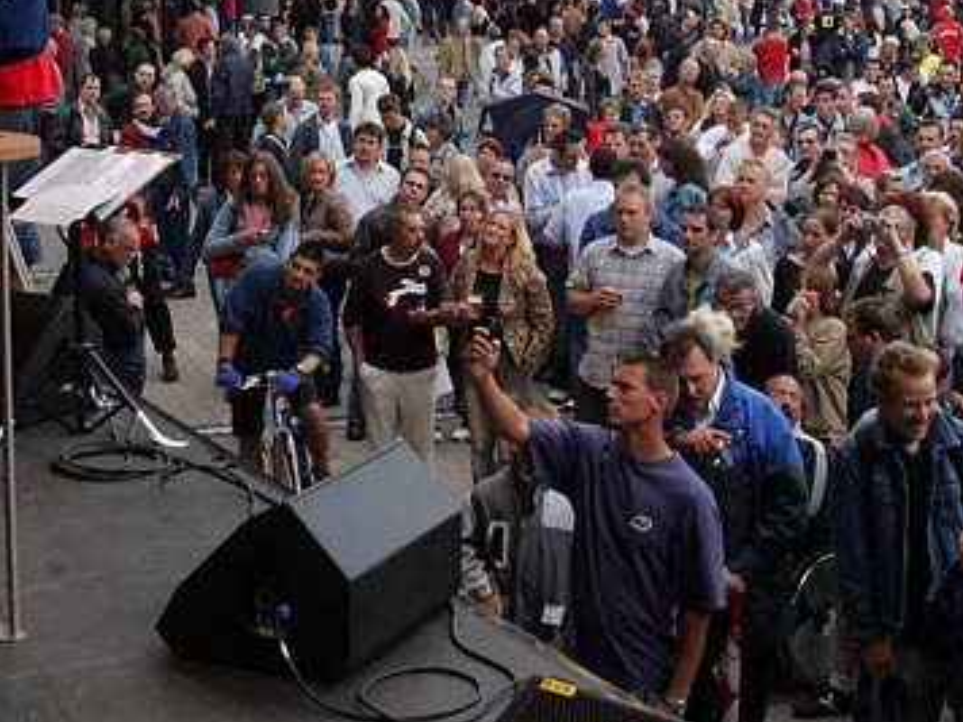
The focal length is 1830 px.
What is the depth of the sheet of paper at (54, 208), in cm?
503.9
